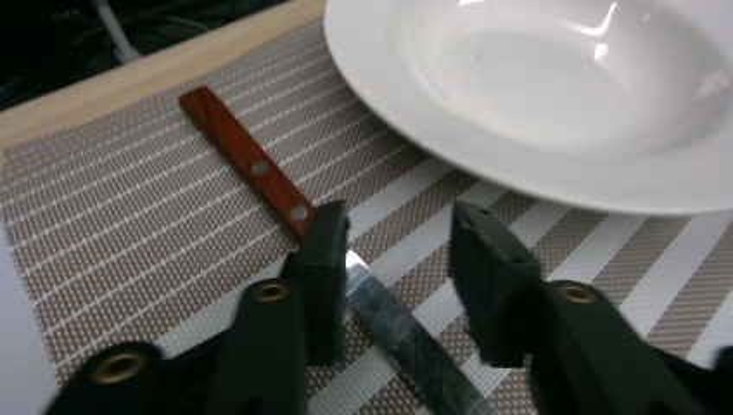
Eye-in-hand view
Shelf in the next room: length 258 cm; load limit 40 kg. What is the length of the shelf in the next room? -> The shelf in the next room is 258 cm long.
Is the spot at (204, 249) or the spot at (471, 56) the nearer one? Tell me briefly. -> The spot at (204, 249).
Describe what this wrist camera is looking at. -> A table setting is seen from close up, with a shiny dish and a wooden-handled utensil with a metal blade resting on a striped woven mat. Two dark gripper fingers reach in from the bottom of the picture, and some cables can be seen in the dark area at the top left.
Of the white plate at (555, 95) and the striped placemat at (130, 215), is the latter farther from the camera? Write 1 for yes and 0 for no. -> 0
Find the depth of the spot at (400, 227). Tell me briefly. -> Its depth is about 0.146 meters.
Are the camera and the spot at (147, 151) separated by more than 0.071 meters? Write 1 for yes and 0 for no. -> 1
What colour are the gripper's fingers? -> The gripper's fingers are black.
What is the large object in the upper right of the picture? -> It is a wide-rimmed dish, like a shallow bowl or deep plate.
